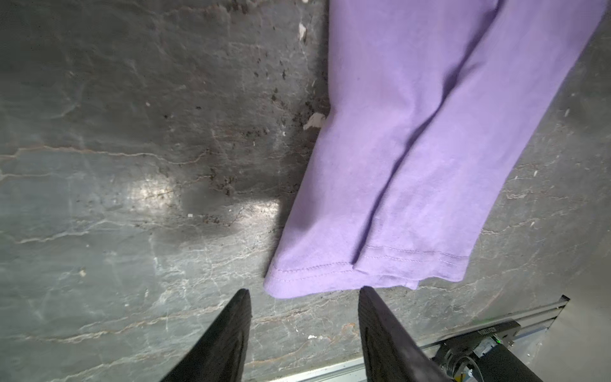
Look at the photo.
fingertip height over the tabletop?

about 4.5 cm

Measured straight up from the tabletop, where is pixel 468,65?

about 1.7 cm

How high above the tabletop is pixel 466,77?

about 1.7 cm

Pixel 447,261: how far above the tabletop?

about 1.5 cm

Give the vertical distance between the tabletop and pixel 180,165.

about 0.0 cm

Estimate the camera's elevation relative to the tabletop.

about 10.8 cm

